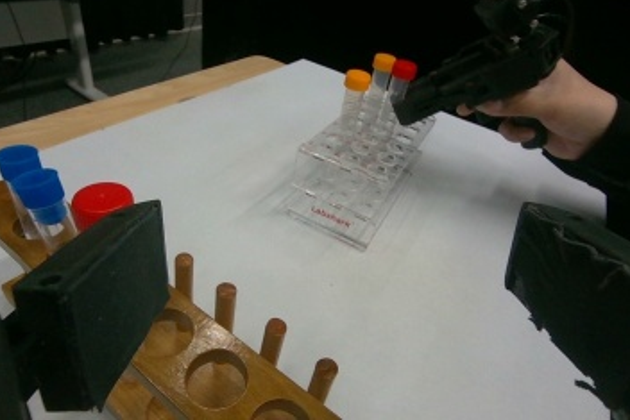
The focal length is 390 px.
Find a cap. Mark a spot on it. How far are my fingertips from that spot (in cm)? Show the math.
Where the fingertips would meet: at (333, 231), depth ≈ 11.4 cm
Cap: at (104, 197), depth ≈ 14.2 cm
Forward = object depth − fingertip depth = 14.2 − 11.4 = 2.8 cm
Right of the fingertips ≈ -8.1 cm
Down from the fingertips ≈ -1.1 cm
Straight-line distance = √(forward² + right² + down²) = √(2.8² + (-8.1)² + (-1.1)²) = 8.6 cm
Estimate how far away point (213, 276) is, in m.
0.289
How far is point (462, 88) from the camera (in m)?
0.334
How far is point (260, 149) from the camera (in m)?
0.439
